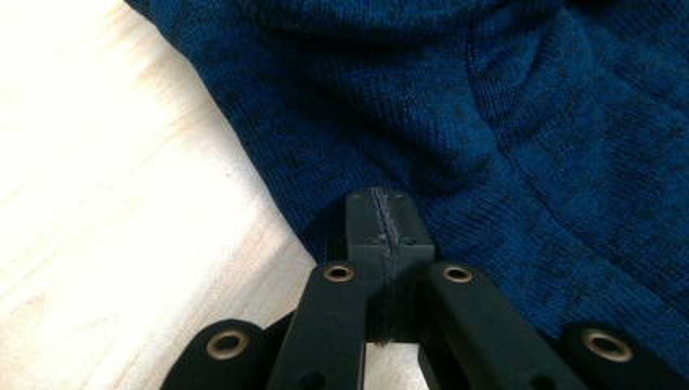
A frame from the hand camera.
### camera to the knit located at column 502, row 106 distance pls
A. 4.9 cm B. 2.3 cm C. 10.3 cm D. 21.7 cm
C

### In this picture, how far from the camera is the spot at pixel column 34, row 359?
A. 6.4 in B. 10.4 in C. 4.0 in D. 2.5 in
C

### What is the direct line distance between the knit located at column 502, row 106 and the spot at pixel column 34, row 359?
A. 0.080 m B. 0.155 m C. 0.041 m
B

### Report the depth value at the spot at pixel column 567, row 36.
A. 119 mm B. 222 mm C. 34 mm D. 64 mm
A

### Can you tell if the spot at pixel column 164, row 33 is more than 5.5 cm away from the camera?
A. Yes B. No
A

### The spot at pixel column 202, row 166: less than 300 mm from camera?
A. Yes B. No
A

